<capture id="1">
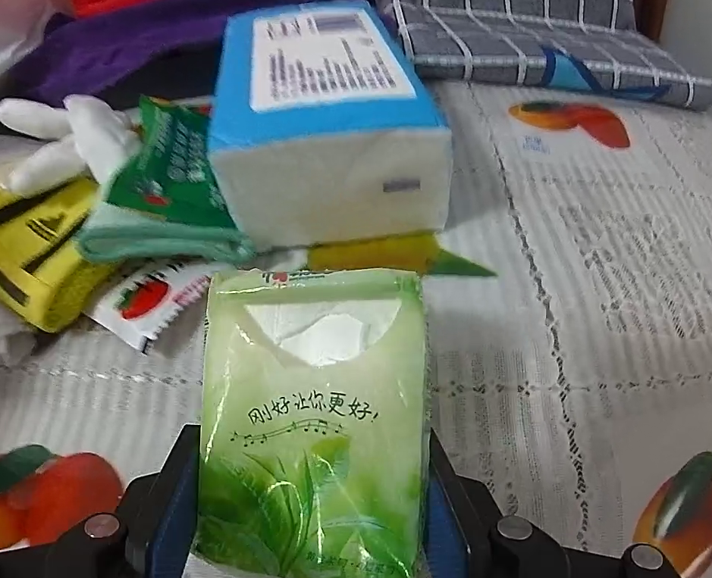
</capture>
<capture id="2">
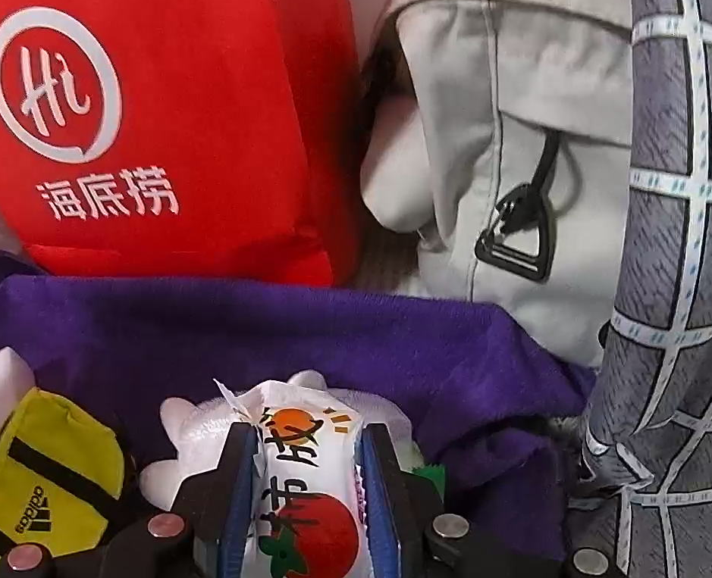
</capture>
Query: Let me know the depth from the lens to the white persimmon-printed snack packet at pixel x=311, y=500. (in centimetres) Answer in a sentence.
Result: Seen from the camera, the white persimmon-printed snack packet at pixel x=311, y=500 lies at a depth of 10.7 cm.
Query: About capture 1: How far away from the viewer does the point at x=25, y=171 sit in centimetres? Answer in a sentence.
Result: The distance between the lens and the point at x=25, y=171 is 17.6 cm.
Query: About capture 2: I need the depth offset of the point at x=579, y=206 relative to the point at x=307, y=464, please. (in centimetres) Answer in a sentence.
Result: Along the optical axis, the point at x=579, y=206 lies beyond the point at x=307, y=464 by 5.3 cm.
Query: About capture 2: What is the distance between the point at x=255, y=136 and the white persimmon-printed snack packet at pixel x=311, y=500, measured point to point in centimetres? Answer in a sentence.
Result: The distance of the point at x=255, y=136 from the white persimmon-printed snack packet at pixel x=311, y=500 is about 14.0 cm.
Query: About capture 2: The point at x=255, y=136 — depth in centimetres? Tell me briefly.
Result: The camera depth at the point at x=255, y=136 is 18.1 cm.
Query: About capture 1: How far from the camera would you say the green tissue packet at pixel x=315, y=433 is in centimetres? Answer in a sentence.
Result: From the look of it, the green tissue packet at pixel x=315, y=433 is 9.9 cm from the camera.
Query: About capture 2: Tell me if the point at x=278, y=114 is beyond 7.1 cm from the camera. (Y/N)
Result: Y
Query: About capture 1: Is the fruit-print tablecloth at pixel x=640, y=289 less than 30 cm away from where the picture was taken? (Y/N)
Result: Y
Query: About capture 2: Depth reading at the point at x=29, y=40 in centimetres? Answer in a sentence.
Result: The z-distance from the camera to the point at x=29, y=40 is 14.8 cm.
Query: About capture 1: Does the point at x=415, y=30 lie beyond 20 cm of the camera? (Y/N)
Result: Y
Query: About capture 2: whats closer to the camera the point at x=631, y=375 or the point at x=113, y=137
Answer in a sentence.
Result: Of the point at x=631, y=375 and the point at x=113, y=137, nearest the camera position is the point at x=631, y=375.
